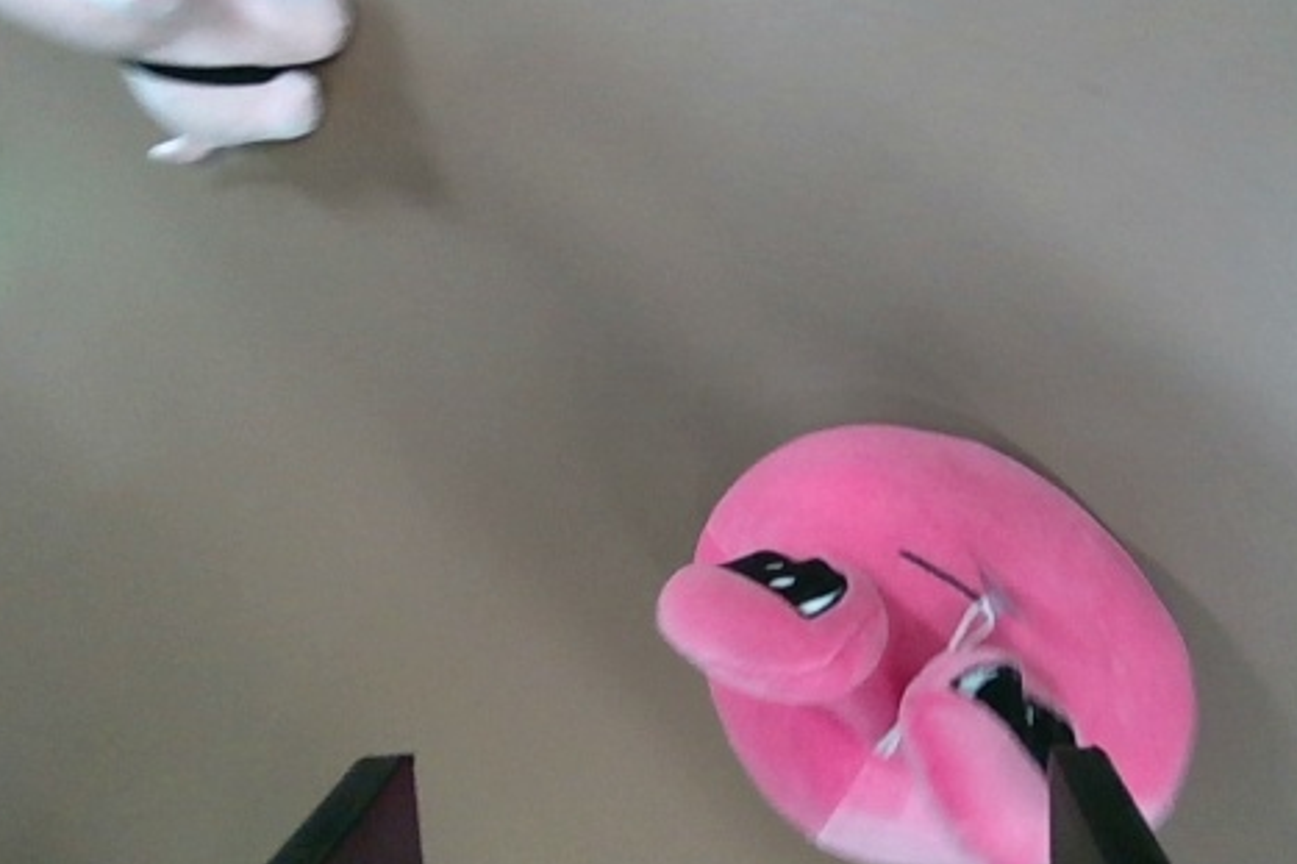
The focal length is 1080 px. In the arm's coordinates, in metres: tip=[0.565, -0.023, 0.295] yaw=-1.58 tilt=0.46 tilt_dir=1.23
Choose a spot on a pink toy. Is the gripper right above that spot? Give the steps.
Pink toy: at (906, 618)
Spot straight below the gripper: (1013, 590)
Offset right in the image ≈ -0.025 m
Offset up in the image ≈ -0.005 m
Image right, in the arm's axes = (cos(yaw), sin(yaw)) = (cos(-1.58), sin(-1.58)) = (-0.009, -1.000)
Image up, in the arm's axes = (-sin(yaw), cos(yaw)) = (1.000, -0.009)
Move = offset right * image right + offset up * image up = -0.025 * (-0.009, -1.000) + (-0.005) * (1.000, -0.009) = (-0.005, 0.025) m
Target = tip + move = (0.565, -0.023) + (-0.005, 0.025) = (0.560, 0.002) m
Length of the move = sqrt((-0.005)^2 + 0.025^2) = 0.025 m
Lined up (within 0.02 m)? 0.025 >= 0.02, so no
